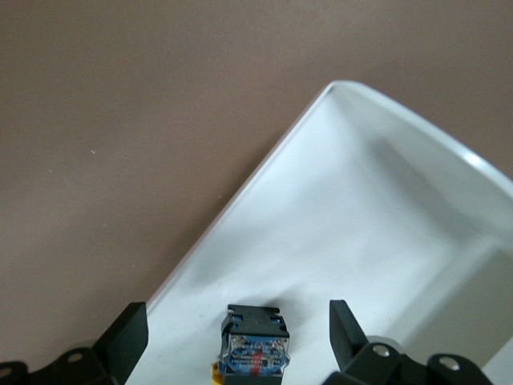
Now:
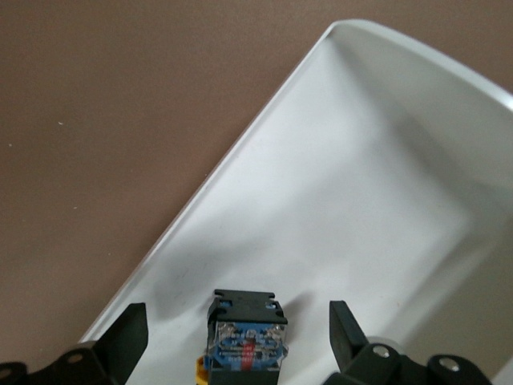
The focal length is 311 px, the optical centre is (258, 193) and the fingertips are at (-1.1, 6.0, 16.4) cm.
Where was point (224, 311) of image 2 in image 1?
[236, 325]
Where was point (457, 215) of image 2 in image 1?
[444, 242]
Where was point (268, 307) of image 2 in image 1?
[274, 322]
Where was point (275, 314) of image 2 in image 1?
[279, 329]
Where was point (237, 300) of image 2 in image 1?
[247, 315]
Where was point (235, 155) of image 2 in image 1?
[252, 185]
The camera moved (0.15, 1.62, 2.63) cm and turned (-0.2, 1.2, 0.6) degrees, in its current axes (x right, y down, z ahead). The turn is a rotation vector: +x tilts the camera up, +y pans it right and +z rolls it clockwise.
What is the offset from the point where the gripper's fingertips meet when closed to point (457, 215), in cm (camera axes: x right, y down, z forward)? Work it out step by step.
In image 1: (444, 242)
Lens distortion: small
Without the rotation = (444, 242) rotated by (0.2, -1.2, -0.6) degrees = (436, 238)
Disparity in y = 238 - 215 = 23 px
Pixels from centre = 238 - 193 = 45 px
Depth = (focal length * move down - pixels from centre * move ahead) / disparity = (311 * 1.62 - 45 * 2.63) / 23 = (503.82 - 118.35) / 23 = 385.47 / 23 = 16.8 cm
Right of the camera ~ 10.9 cm
Down from the camera ~ 1.2 cm
Offset = (right, down, depth) - fingertips = (10.9, 1.2, 16.8) - (-1.1, 6.0, 16.4) = (12.0, -4.8, 0.4) cm
Between the fingers? no
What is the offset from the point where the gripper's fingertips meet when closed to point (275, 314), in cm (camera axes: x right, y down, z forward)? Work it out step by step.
In image 1: (279, 329)
Lens distortion: small, but the point shifts too little to triangulate reliably
Estimated depth ~ 14.7 cm
Right of the camera = (x - centre x) * depth / focal length = (275 - 258) * 14.7 / 311 = 0.8 cm
Down from the camera = (y - centre y) * depth / focal length = (314 - 193) * 14.7 / 311 = 5.7 cm
Offset = (right, down, depth) - fingertips = (0.8, 5.7, 14.7) - (-1.1, 6.0, 16.4) = (1.9, -0.3, -1.7) cm
Between the fingers? yes
